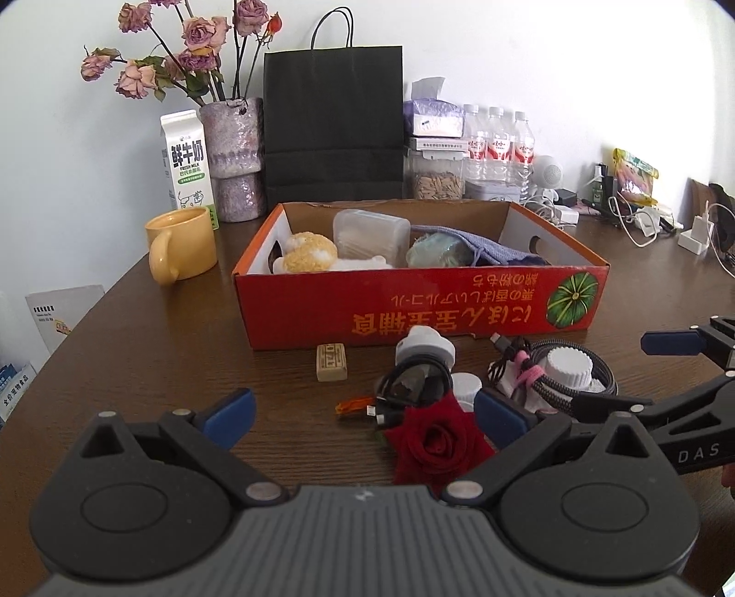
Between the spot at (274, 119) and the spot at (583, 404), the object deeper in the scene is the spot at (274, 119).
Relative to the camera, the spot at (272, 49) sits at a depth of 53.7 cm.
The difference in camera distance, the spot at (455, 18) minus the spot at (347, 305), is 26.9 cm.
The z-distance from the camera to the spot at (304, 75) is 50.4 cm.
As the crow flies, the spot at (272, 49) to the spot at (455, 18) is 39.5 cm.
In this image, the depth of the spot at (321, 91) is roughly 52.0 cm.
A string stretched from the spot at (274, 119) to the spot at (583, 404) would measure 61.1 cm.
